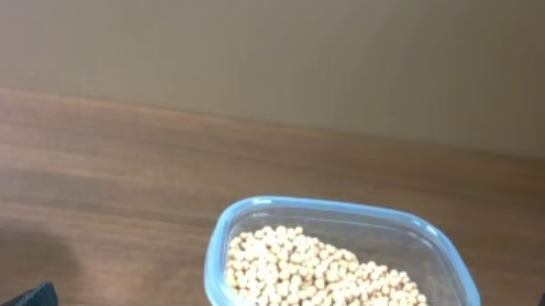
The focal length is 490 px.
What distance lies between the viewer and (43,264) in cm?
36.0

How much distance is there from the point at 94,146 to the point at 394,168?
13.11 inches

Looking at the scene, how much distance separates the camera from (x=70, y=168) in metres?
0.472

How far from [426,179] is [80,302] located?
1.268 feet

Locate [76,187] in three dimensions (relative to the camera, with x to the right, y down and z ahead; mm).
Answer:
(-175, 30, 449)

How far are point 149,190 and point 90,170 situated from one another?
6.3 centimetres

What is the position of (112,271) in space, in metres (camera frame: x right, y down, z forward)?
(-0.114, 0.085, 0.362)

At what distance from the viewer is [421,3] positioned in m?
0.570

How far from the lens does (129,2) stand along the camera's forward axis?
0.568m

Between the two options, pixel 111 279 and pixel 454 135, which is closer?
pixel 111 279

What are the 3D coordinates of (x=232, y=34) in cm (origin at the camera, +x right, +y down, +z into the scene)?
(-4.7, -14.2, 58.6)

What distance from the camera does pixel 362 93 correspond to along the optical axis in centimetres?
62.3

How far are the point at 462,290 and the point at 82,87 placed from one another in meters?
0.503

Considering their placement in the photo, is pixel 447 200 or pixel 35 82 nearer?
pixel 447 200

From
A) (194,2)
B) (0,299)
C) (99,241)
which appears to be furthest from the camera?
(194,2)

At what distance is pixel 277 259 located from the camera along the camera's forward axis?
303 mm

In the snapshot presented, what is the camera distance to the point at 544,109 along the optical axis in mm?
636

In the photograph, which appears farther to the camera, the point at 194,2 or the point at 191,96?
the point at 191,96

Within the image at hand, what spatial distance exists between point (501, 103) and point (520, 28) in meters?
0.101

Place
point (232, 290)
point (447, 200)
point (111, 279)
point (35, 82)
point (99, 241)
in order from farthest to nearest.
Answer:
point (35, 82), point (447, 200), point (99, 241), point (111, 279), point (232, 290)

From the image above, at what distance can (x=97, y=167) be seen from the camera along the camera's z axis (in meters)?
0.482

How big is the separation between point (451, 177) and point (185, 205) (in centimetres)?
31.8

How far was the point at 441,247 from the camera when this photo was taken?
12.82 inches
